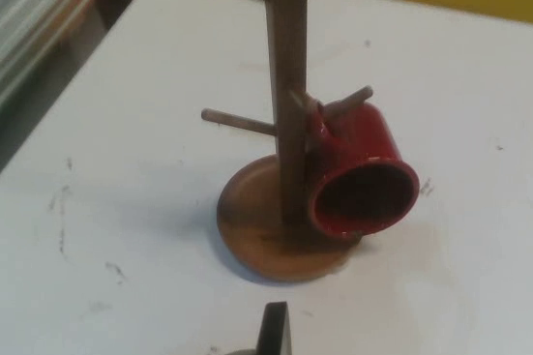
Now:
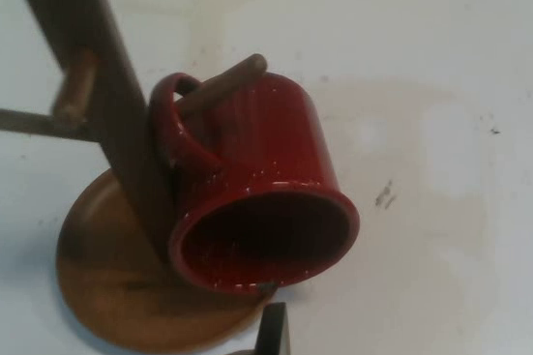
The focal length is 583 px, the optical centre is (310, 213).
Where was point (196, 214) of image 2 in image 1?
[328, 176]
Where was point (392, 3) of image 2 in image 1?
[425, 63]
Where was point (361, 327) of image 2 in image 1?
[413, 268]
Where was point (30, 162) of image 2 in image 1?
[186, 165]
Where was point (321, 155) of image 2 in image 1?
[395, 148]
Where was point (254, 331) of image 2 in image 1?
[344, 268]
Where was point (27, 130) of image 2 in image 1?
[241, 126]
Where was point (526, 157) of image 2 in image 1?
[521, 164]
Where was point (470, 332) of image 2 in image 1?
[486, 271]
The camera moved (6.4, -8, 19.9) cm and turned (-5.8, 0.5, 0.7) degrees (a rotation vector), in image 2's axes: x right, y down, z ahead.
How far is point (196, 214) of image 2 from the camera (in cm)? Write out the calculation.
Match in image 1: (328, 176)
Lens distortion: small
Corrected for the turn = (328, 176) rotated by (5.8, -0.5, -0.7) degrees = (322, 116)
Parallax in x = 322 − 196 = 126 px
Pixels from centre = 322 − 310 = 12 px
Depth = (focal length × move right − pixels from centre × move ahead) ÷ parallax = (583 × 6.4 − 12 × 19.9) ÷ 126 = (3731.2 − 238.8) ÷ 126 = 3492.4 ÷ 126 = 27.7 cm
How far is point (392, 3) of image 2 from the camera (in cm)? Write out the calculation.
Match in image 1: (425, 63)
Lens distortion: small
Corrected for the turn = (425, 63) rotated by (5.8, -0.5, -0.7) degrees = (421, -3)
Parallax in x = 421 − 392 = 29 px
Pixels from centre = 421 − 310 = 111 px
Depth = (focal length × move right − pixels from centre × move ahead) ÷ parallax = (583 × 6.4 − 111 × 19.9) ÷ 29 = (3731.2 − 2208.9) ÷ 29 = 1522.3 ÷ 29 = 52.5 cm
